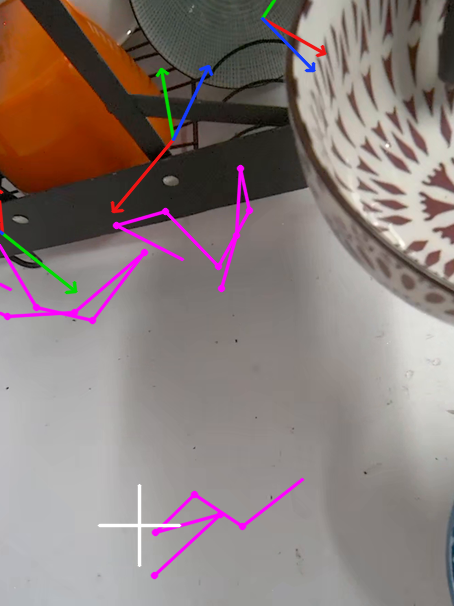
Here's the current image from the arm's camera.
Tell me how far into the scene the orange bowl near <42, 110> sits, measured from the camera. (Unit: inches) About 11 inches
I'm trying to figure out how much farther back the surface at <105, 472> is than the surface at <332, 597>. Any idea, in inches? About 3 inches
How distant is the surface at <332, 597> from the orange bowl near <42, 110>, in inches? About 11 inches
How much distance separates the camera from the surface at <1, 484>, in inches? About 12 inches
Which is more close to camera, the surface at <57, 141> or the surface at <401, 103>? The surface at <401, 103>
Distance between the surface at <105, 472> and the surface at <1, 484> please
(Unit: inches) About 3 inches
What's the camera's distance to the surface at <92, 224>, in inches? About 12 inches
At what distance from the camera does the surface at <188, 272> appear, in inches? About 12 inches
